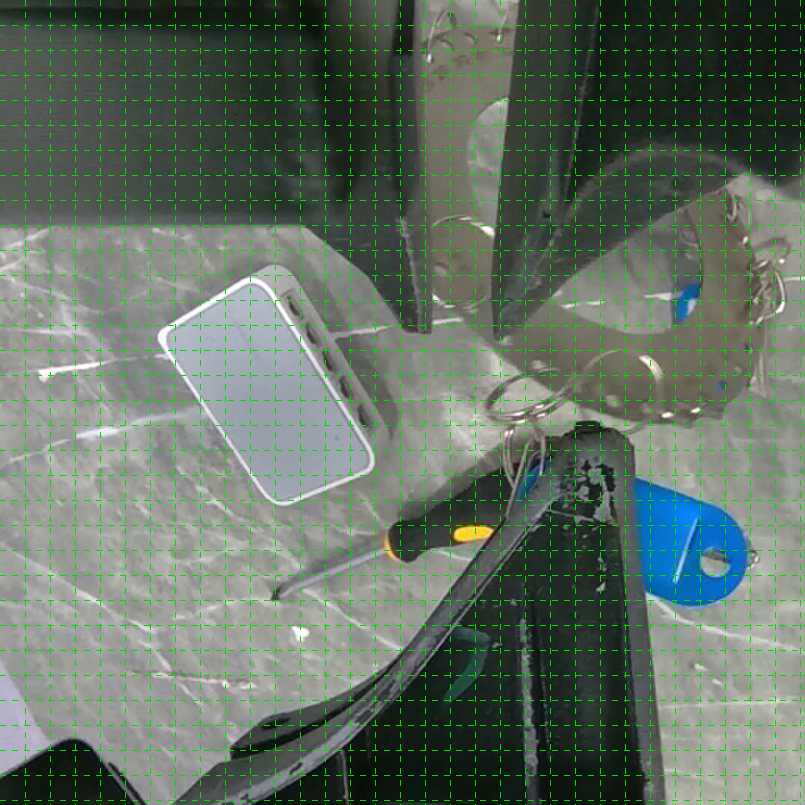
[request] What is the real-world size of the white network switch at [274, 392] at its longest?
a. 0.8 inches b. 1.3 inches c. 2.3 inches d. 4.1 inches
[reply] d.
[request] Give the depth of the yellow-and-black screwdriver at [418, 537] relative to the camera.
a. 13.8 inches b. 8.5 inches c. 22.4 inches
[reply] a.
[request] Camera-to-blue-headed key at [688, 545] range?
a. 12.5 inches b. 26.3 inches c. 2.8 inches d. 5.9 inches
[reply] d.
